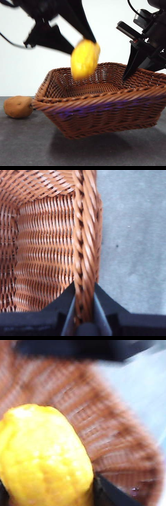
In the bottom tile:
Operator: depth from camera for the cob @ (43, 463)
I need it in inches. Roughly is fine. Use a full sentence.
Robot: The distance between the lens and the cob @ (43, 463) is 4 in.
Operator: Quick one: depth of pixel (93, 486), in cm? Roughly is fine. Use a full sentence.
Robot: Pixel (93, 486) has a depth from the camera of 13 cm.
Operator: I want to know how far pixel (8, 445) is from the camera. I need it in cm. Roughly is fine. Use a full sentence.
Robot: Pixel (8, 445) has a depth from the camera of 11 cm.
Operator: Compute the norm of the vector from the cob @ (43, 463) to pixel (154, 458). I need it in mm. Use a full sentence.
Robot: The estimated distance from pixel (154, 458) to the cob @ (43, 463) is 166 mm.
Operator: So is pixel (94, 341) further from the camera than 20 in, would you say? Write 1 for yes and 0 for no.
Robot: 0
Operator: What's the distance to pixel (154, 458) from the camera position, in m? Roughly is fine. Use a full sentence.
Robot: From the viewpoint of this photo, pixel (154, 458) is 0.26 m away.
